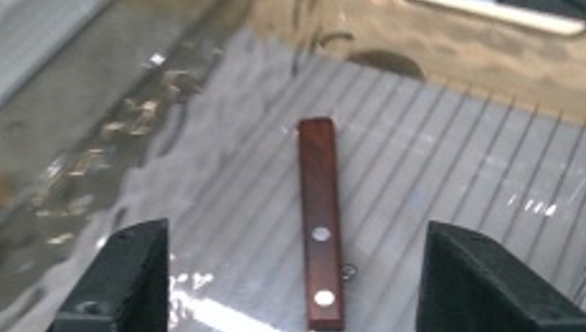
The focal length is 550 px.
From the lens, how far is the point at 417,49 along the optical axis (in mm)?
279

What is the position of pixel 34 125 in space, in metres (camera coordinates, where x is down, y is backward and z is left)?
(-0.015, -0.190, 0.092)

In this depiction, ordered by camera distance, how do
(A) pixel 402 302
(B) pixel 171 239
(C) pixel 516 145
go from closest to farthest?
(A) pixel 402 302, (B) pixel 171 239, (C) pixel 516 145

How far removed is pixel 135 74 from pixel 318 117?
0.09 m

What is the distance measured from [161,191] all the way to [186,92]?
4.0cm

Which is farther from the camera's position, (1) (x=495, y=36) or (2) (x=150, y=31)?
(1) (x=495, y=36)

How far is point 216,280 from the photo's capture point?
21.3 centimetres

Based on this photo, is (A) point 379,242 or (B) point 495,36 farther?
(B) point 495,36

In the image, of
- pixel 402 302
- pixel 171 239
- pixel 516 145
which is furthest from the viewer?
pixel 516 145

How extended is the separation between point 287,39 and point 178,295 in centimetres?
13.0

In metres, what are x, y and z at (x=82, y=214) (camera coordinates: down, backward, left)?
(0.016, -0.175, 0.069)

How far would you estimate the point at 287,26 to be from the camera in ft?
0.86

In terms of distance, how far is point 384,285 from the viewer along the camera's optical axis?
0.687 ft

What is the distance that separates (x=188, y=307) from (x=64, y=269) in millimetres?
51

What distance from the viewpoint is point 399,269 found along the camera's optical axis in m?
0.21

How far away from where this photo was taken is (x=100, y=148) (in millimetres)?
172

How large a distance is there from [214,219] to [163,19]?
0.290 ft

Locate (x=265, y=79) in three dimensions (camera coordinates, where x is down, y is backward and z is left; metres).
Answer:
(-0.039, -0.260, 0.014)

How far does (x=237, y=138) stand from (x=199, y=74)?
5.1 centimetres

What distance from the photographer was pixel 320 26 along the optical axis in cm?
29.2

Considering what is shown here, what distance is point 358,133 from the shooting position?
0.26 metres

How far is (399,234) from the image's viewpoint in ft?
0.73

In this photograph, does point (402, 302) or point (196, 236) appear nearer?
point (402, 302)
